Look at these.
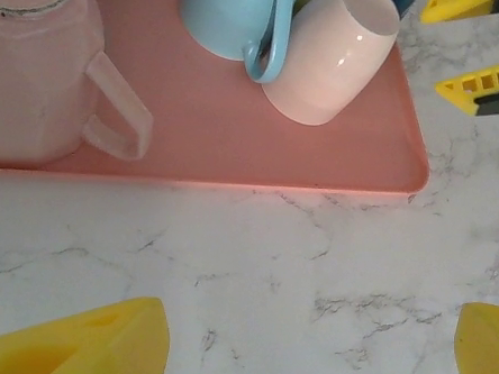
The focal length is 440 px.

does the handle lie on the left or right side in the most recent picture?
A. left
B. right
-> A.
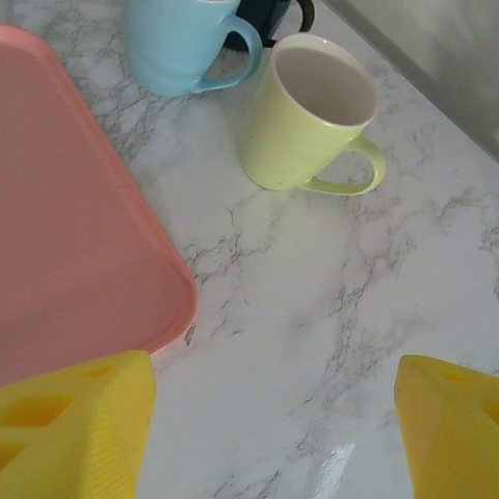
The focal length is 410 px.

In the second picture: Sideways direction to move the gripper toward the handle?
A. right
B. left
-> A.
